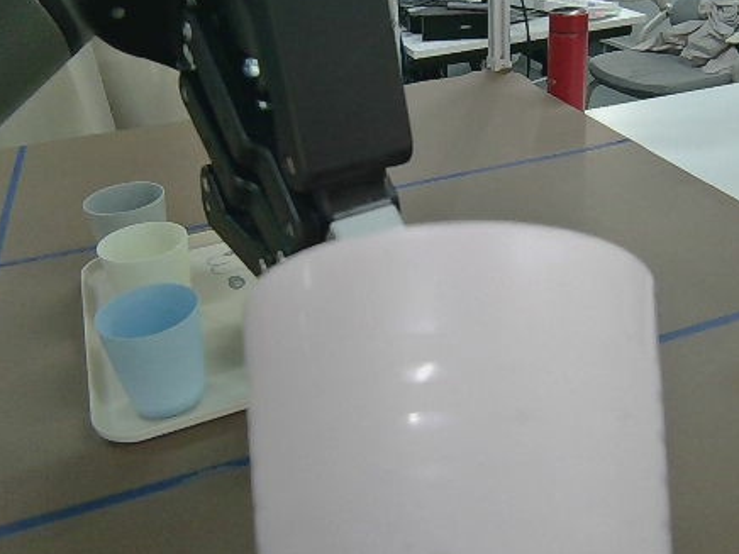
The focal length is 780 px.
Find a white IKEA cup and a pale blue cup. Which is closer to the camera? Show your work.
White IKEA cup: pixel (458, 412), depth ≈ 12.9 cm
Pale blue cup: pixel (160, 370), depth ≈ 57.5 cm
Depths: 12.9 < 57.5
Closer: white IKEA cup
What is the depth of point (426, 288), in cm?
13.2
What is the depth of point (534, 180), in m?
0.974
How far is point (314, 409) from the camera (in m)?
0.135
